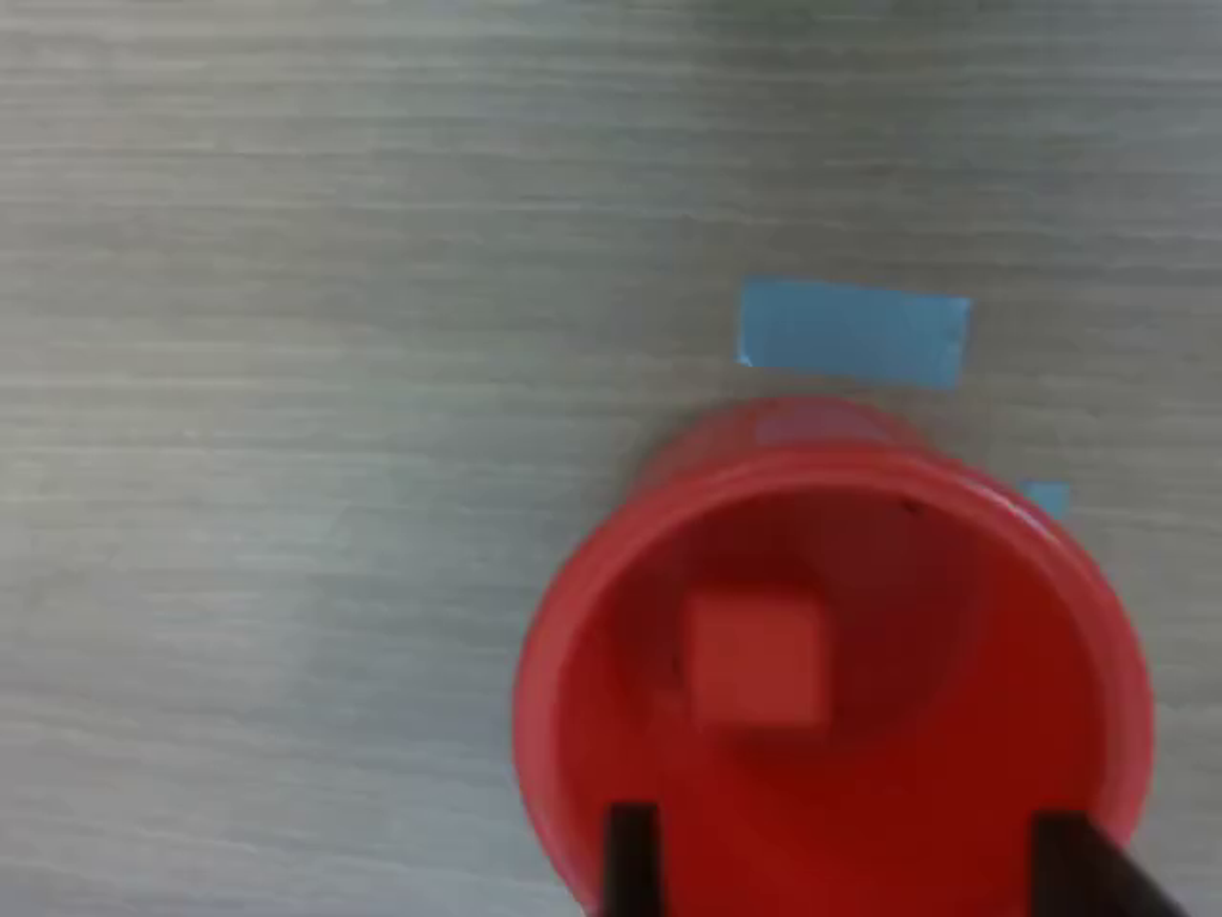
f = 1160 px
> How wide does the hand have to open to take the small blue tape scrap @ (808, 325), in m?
Approximately 0.02 m.
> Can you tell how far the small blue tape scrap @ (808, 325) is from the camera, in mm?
Approximately 233 mm.
